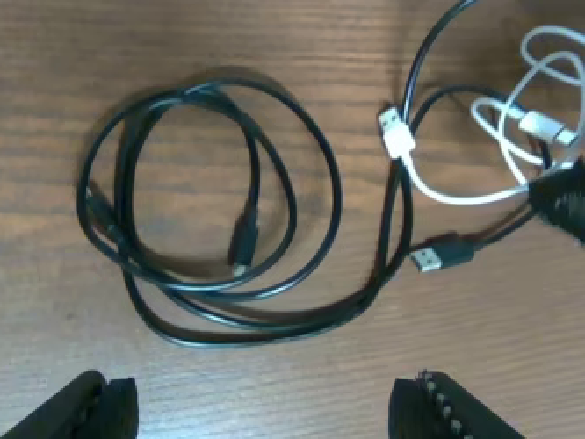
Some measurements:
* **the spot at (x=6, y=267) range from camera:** 26.1 cm
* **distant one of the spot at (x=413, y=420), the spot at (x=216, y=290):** the spot at (x=216, y=290)
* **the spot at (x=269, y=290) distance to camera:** 28.0 cm
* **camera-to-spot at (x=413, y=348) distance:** 31.6 cm
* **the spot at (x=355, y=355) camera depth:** 30.6 cm
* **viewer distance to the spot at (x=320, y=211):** 30.9 cm
